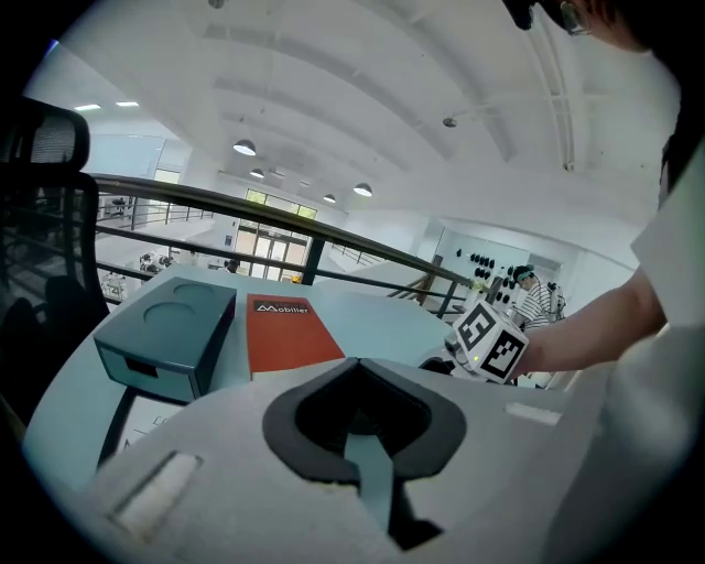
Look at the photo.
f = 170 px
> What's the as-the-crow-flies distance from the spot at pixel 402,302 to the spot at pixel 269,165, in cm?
Around 658.2 cm.
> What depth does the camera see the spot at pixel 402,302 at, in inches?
Around 37.8 in.
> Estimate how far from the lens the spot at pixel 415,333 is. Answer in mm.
Around 597 mm.
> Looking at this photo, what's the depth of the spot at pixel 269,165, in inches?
Around 191.1 in.
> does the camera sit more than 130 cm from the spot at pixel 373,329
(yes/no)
No.
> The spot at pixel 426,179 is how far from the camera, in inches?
Around 156.0 in.
